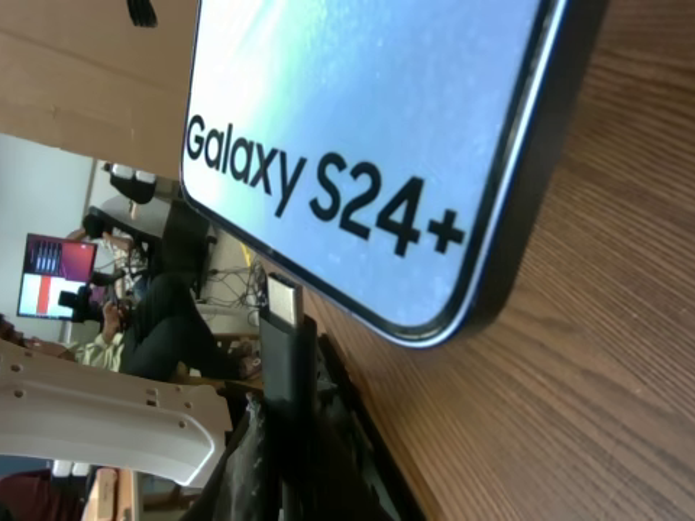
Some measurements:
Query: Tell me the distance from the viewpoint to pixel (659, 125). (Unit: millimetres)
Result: About 294 mm
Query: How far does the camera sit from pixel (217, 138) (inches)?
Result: About 3 in
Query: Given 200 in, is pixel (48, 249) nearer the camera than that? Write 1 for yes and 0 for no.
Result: 1
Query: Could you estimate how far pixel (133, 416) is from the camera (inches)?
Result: About 12 in
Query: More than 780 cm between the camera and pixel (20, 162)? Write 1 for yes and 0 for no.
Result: 0
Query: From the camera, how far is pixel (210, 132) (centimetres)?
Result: About 9 cm
